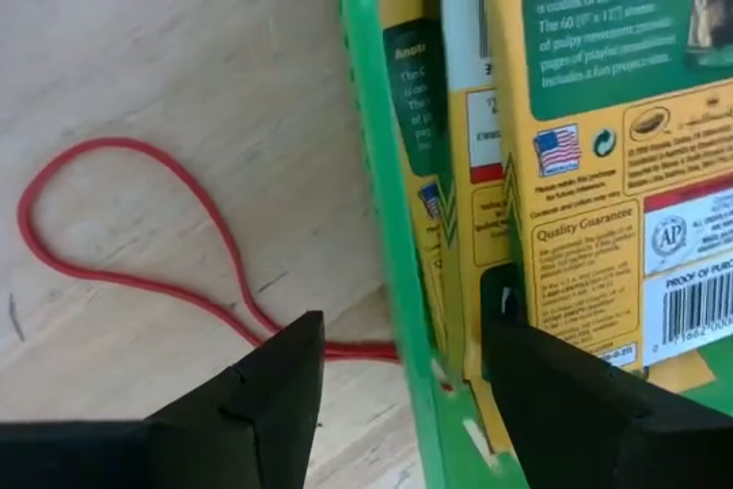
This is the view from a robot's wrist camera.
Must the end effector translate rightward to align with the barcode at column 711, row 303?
yes

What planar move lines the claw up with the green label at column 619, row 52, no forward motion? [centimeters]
3.7 right, 6.2 up

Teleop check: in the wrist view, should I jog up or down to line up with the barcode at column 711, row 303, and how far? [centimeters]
0.9 up

